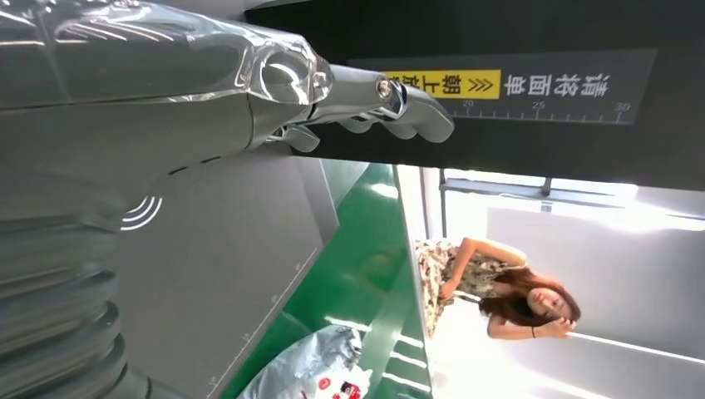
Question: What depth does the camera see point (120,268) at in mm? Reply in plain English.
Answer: Point (120,268) sits about 234 mm away.

